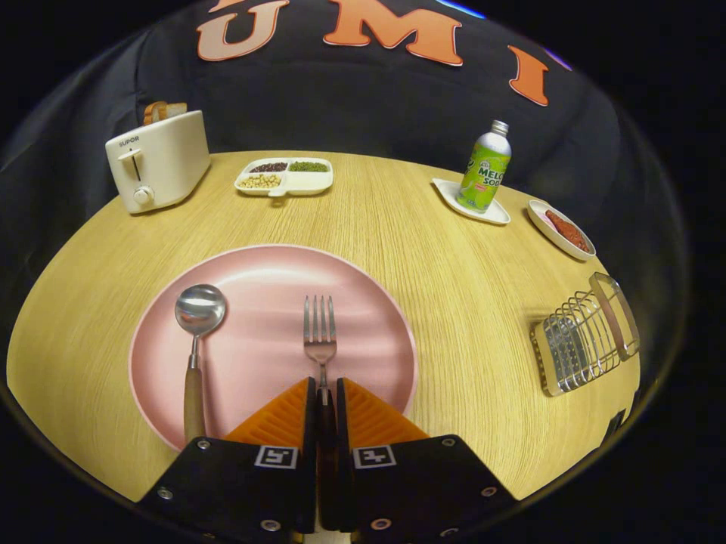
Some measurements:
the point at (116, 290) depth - 161 mm
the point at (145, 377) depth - 104 mm
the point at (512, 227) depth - 392 mm
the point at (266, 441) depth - 68 mm
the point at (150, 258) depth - 205 mm
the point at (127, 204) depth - 234 mm
